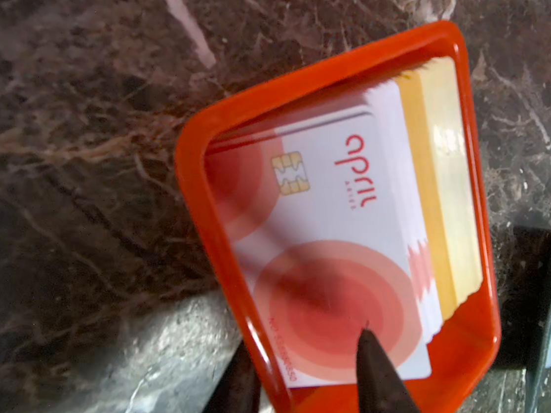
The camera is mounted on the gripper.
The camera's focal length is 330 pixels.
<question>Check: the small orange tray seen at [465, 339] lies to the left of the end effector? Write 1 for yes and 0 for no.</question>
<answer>0</answer>
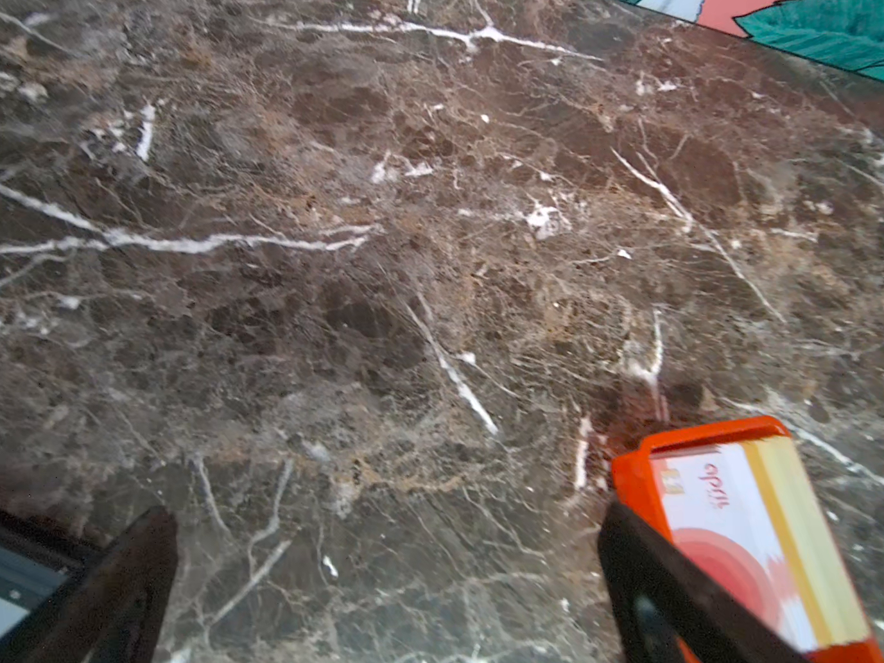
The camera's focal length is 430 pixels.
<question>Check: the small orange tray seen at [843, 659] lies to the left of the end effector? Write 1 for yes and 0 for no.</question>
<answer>0</answer>
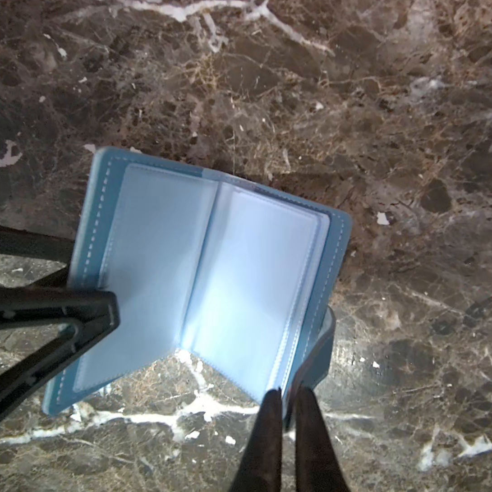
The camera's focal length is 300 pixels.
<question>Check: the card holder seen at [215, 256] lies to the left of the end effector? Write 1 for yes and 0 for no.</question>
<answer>1</answer>
